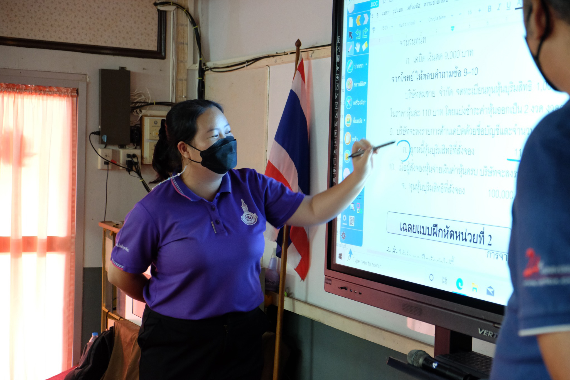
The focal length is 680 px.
**Question:** Can you tell how far the stylus pen is from the camera?
**Answer:** 197 centimeters

**Question:** Which is closer: the electrical switch panel located at [150, 135], the water bottle located at [272, 276]?
**Answer:** The water bottle

**Question:** please estimate depth for the black face mask located at [219, 155]
**Answer:** 212 centimeters

**Question:** By how much does the camera's distance to the thai flag located at [292, 166] exceed its distance to point [248, 179]?
**Answer:** 37 centimeters

